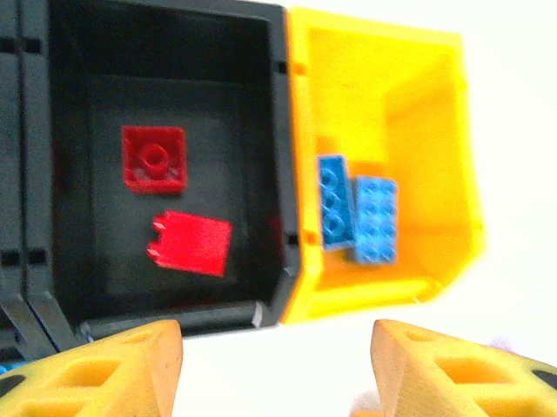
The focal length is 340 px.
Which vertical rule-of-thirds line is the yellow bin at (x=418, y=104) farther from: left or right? Left
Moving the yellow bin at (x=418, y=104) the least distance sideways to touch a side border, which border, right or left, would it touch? Right
